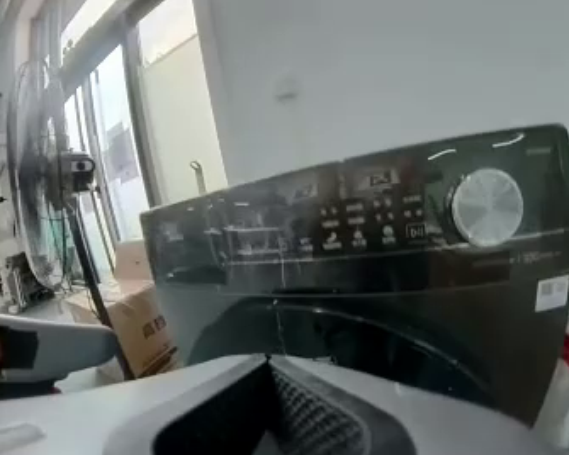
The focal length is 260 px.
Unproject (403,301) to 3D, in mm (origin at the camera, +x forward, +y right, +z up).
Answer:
(232, 115, -71)

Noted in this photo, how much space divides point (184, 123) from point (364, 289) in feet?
5.358

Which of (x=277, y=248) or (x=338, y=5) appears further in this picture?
(x=338, y=5)

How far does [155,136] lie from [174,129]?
0.218 meters

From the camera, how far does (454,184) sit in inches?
7.76

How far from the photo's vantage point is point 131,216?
196.4 cm

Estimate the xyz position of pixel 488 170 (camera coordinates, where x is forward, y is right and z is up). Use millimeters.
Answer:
(177, 166, 46)

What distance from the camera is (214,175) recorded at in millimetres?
1501

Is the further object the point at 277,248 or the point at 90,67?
the point at 90,67

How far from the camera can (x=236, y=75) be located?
101.1 centimetres

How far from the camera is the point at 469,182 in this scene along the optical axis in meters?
0.184

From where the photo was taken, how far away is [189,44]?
53.71 inches

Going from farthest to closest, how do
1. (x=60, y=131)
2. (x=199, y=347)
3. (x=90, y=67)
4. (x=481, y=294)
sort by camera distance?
(x=90, y=67) > (x=60, y=131) > (x=199, y=347) > (x=481, y=294)

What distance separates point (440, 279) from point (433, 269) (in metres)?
0.012

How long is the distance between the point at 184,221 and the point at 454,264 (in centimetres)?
32.4

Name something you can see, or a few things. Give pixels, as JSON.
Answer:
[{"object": "door", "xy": [444, 355]}]

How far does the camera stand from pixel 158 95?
1562 millimetres

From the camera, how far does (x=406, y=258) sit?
22.3cm
